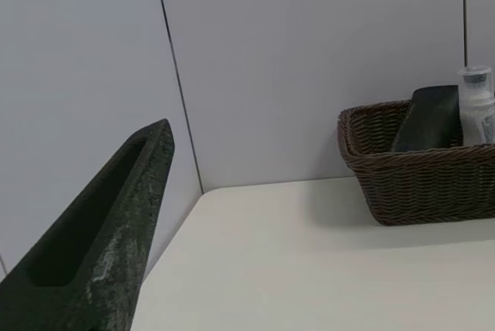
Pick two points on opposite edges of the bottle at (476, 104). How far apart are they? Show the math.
Physical size: about 3.9 cm
Endpoints: (458, 106), (494, 104)
Size in the image = sqrt((494 - 458)^2 + (106 - 104)^2) = 36 px
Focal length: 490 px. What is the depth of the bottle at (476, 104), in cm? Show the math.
Depth = focal length * physical size / size in the image = 490 * 3.9 / 36 = 53.1 cm
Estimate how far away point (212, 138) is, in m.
0.722
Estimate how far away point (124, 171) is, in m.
0.099
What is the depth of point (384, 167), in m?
0.509
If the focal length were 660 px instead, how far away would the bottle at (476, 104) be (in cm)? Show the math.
Depth = focal length * physical size / size in the image = 660 * 3.9 / 36 = 71.5 cm
